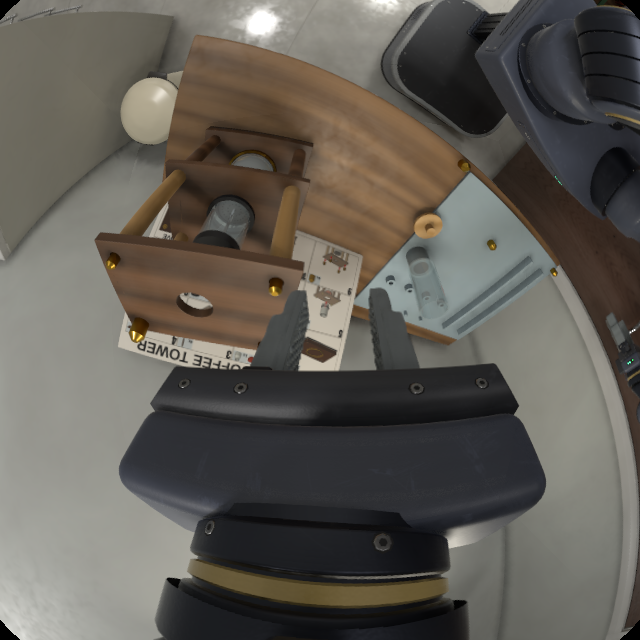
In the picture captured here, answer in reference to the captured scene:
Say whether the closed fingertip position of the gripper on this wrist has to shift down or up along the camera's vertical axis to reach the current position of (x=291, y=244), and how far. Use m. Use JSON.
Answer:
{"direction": "up", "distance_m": 0.052}

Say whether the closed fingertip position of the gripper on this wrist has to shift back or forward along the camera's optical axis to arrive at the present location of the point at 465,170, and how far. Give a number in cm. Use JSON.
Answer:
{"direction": "forward", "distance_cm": 18.8}

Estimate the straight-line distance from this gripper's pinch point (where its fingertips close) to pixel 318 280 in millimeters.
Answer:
354

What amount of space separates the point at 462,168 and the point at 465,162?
1.3 cm

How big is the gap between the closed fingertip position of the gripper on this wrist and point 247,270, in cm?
7.0

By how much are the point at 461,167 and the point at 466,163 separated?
12 mm

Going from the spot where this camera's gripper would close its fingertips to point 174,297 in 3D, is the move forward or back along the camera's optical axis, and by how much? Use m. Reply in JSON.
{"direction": "forward", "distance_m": 0.042}

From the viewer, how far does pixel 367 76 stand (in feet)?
2.38

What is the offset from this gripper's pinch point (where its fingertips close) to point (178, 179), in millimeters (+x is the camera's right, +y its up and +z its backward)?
(-165, 142, -67)

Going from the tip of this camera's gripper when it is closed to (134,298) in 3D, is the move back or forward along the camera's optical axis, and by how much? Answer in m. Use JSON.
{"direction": "forward", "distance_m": 0.042}

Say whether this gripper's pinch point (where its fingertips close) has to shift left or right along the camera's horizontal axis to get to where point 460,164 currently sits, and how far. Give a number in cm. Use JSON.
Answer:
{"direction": "right", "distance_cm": 22.9}

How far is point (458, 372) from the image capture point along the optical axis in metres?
0.07

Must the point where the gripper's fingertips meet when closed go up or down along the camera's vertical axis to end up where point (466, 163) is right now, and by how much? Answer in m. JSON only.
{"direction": "up", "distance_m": 0.254}

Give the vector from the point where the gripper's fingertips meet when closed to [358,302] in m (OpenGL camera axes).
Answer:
(0.088, 0.035, -0.516)

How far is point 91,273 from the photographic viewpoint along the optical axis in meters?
0.46

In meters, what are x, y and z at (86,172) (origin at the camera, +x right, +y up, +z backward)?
(-0.827, 0.523, -0.569)

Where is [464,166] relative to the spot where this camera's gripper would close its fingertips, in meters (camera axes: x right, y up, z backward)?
(0.232, 0.249, -0.184)

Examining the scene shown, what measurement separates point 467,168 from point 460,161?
20mm

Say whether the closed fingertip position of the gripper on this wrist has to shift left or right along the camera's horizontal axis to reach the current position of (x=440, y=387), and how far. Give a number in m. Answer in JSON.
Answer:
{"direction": "right", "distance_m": 0.022}

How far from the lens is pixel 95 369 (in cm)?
37.9
